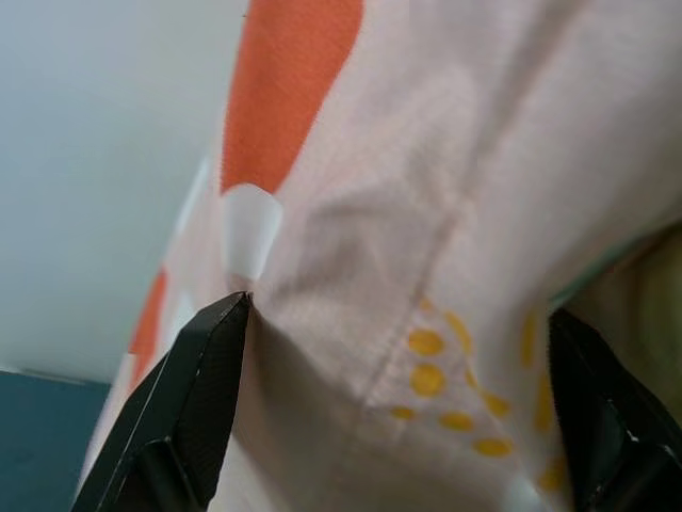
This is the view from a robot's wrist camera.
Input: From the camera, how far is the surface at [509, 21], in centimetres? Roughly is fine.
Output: 6 centimetres
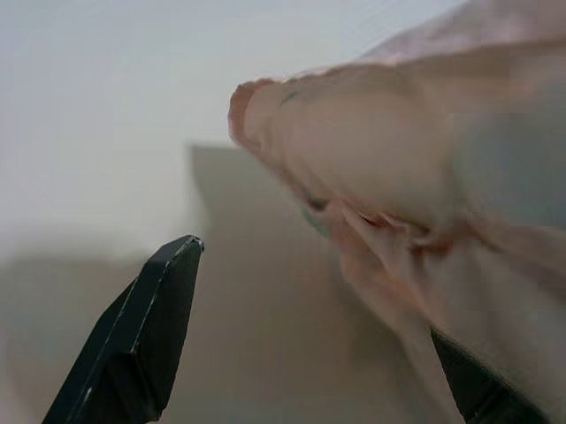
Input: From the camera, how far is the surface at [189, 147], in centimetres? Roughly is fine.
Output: 19 centimetres
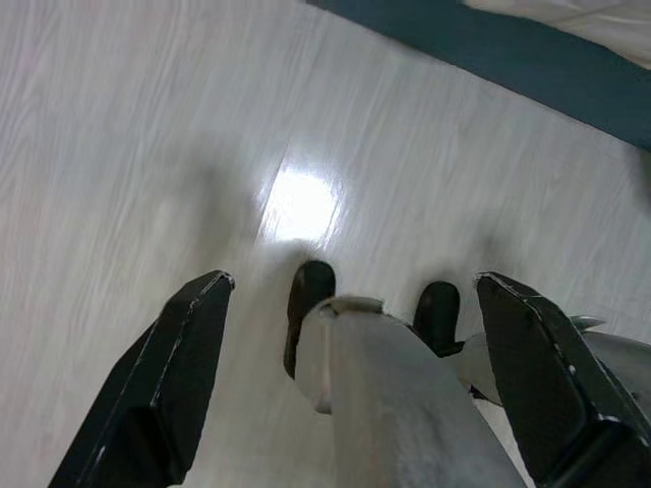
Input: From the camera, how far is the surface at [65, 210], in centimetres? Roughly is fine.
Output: 58 centimetres
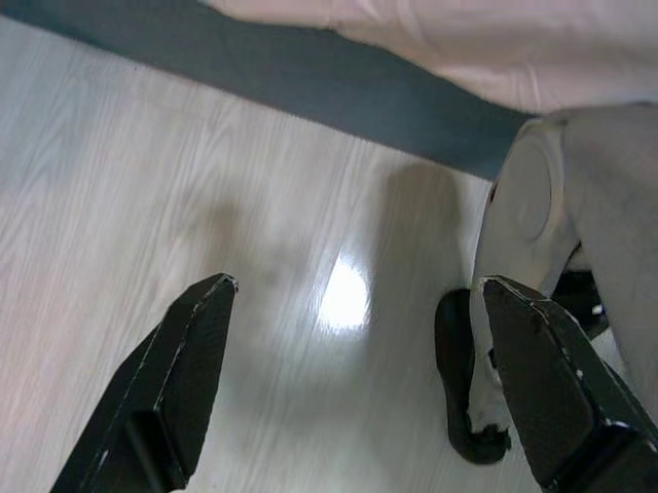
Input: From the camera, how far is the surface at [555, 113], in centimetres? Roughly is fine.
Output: 26 centimetres
